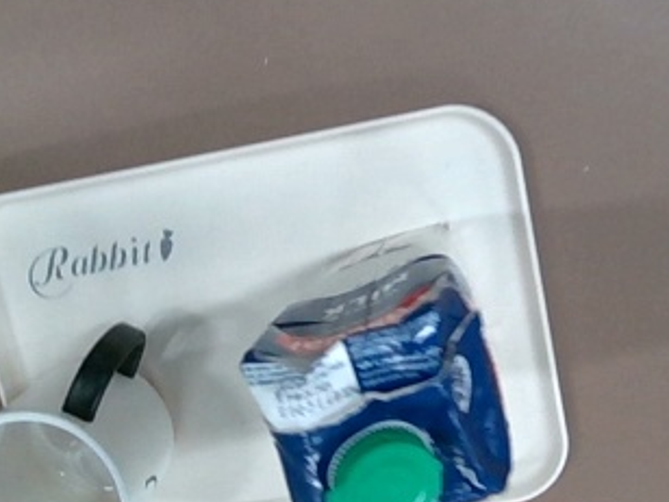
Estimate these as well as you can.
the point at <64, 109> distance from lens	455 millimeters
distance from camera to the point at <370, 344>	258 millimeters
the point at <396, 135> to the point at <294, 98> straight line	57 millimeters
the point at <513, 259> camera distance	439 millimeters
depth of the point at <294, 98>	439 millimeters
further back: the point at <283, 127> or the point at <322, 407>	the point at <283, 127>
the point at <396, 135> depth estimate	432 millimeters
